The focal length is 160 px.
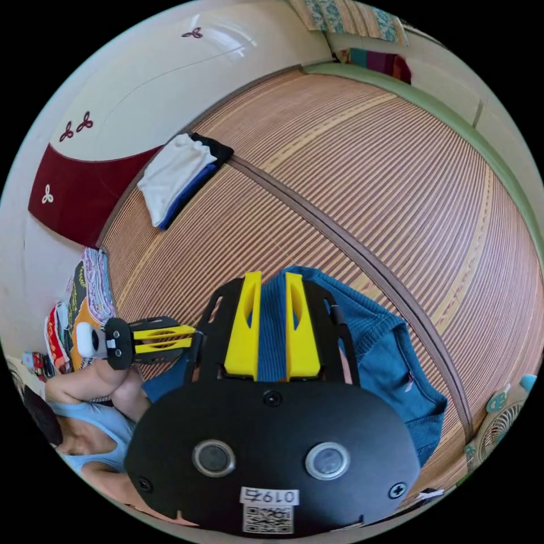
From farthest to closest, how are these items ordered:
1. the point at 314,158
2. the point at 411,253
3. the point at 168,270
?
the point at 168,270 > the point at 314,158 > the point at 411,253

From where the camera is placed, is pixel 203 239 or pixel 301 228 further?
pixel 203 239

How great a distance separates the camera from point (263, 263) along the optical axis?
13.01 inches

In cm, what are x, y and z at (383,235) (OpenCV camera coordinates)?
(21.7, -7.9, 26.7)

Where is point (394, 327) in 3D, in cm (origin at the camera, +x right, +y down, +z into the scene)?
(19.5, 8.4, 20.8)

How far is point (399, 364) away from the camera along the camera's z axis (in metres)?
0.216

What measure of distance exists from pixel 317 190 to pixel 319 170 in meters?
0.061

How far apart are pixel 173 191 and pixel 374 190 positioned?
56.7 cm

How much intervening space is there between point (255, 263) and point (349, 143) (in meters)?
0.411

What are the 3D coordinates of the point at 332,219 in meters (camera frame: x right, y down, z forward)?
(0.120, -0.116, 0.304)

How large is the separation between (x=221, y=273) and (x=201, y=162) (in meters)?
0.364

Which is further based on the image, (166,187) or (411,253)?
(166,187)

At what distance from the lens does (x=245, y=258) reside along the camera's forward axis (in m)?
0.345

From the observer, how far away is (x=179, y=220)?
442 millimetres

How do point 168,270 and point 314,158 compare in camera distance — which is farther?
point 168,270

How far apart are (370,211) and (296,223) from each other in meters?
0.161

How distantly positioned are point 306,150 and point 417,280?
16.08 inches

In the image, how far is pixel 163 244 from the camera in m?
0.446

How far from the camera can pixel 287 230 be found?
0.329 meters

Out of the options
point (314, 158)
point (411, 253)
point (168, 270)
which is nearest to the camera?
point (411, 253)

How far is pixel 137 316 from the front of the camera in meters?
0.439

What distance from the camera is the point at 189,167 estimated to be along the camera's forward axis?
39.8 cm

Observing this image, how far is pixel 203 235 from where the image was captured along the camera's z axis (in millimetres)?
399
